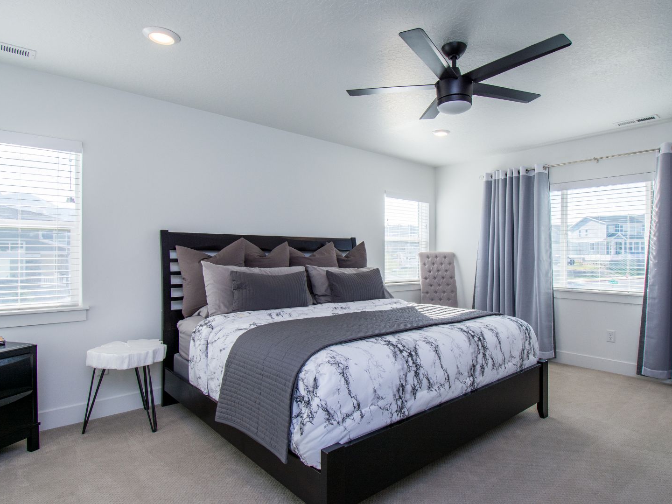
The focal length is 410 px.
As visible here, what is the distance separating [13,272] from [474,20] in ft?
10.8

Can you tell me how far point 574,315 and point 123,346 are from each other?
428 cm

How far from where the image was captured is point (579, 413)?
2.94m

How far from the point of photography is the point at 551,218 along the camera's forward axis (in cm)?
446

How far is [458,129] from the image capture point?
3.95 meters

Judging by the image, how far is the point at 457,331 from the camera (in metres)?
2.43

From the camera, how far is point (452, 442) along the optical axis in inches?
87.0

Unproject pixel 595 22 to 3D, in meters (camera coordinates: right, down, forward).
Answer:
(1.39, -1.23, 2.07)

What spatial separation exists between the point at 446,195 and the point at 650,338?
295 centimetres

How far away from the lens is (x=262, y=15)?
2183 millimetres

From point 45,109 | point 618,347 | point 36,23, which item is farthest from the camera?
point 618,347

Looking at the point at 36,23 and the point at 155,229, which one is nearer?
the point at 36,23

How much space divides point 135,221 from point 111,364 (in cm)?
114

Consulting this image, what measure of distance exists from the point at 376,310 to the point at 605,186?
287 centimetres

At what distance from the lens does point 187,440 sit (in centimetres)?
274

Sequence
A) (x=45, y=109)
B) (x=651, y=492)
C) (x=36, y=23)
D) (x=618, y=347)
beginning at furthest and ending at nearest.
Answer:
(x=618, y=347)
(x=45, y=109)
(x=36, y=23)
(x=651, y=492)

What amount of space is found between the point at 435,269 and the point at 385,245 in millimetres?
781

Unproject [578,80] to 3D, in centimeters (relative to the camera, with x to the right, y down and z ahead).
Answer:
(172, -122, 275)

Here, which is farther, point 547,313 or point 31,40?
point 547,313

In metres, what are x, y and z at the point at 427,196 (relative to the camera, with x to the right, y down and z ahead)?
(1.29, -0.78, 5.62)

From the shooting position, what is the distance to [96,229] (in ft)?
10.5

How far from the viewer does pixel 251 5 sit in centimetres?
210
